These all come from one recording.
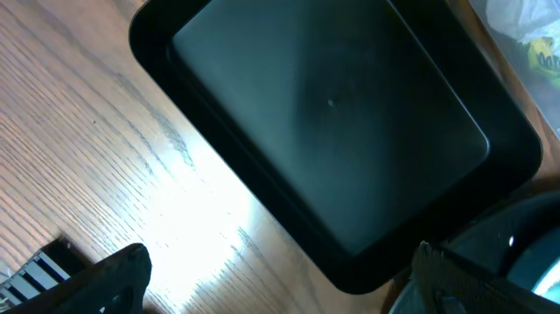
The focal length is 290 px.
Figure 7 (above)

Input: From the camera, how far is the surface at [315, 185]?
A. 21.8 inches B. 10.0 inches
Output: B
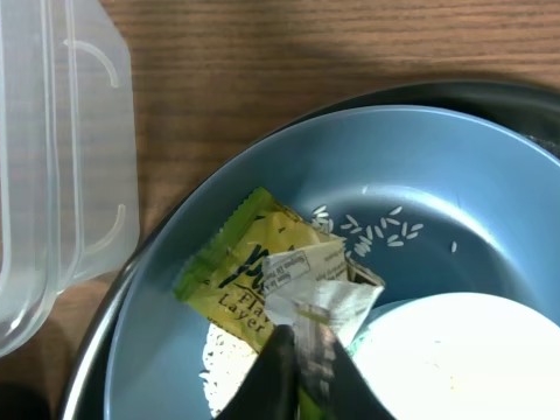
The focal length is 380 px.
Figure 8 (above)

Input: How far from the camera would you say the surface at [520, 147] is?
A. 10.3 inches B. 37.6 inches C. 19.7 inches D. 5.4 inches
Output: D
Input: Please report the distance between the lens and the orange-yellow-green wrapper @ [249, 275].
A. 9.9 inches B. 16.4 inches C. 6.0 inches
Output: C
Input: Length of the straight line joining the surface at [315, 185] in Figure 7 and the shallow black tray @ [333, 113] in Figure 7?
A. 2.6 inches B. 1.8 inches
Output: A
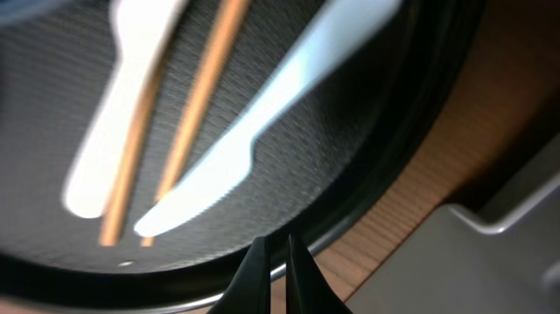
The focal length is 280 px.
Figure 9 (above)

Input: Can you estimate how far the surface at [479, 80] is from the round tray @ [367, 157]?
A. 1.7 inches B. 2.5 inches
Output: B
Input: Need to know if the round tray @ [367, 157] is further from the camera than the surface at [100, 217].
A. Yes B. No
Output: B
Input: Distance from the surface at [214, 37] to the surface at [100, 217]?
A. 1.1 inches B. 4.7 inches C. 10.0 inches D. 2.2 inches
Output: B
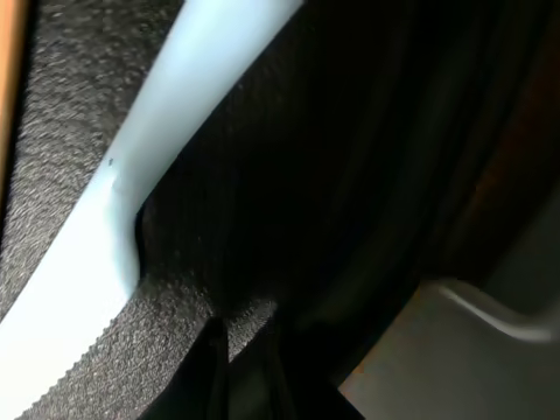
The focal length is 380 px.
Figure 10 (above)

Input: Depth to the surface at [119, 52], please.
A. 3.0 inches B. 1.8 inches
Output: A
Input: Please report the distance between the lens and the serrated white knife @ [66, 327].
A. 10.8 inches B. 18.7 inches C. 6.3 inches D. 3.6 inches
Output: D
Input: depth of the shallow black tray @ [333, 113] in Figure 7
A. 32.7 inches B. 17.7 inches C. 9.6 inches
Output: C
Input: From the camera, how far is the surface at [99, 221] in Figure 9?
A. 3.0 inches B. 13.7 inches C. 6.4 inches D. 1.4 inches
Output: C
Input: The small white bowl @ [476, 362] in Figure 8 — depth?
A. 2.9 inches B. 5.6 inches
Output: B
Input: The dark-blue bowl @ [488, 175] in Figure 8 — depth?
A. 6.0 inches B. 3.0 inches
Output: A
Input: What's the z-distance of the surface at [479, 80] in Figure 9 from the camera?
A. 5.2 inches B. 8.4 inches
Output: A
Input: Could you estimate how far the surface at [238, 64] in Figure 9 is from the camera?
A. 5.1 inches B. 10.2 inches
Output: A
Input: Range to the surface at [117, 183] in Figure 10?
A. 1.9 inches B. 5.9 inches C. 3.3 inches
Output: C
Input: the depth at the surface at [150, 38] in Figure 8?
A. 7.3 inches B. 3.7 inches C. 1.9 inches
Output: A
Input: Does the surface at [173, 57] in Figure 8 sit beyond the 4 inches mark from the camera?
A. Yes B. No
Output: A
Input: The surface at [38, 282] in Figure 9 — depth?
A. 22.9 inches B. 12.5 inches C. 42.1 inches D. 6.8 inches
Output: D
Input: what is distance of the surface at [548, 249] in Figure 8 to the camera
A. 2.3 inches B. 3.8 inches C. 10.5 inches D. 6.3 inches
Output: D
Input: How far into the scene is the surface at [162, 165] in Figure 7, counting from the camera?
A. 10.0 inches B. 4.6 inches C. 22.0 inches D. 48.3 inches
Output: A
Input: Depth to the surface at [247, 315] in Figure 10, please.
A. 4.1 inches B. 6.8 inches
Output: A
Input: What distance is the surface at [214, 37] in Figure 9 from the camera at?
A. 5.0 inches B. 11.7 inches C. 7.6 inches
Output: A
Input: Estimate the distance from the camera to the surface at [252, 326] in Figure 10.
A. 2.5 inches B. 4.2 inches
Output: B
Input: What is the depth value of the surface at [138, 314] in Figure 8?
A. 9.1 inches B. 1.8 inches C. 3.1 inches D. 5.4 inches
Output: D
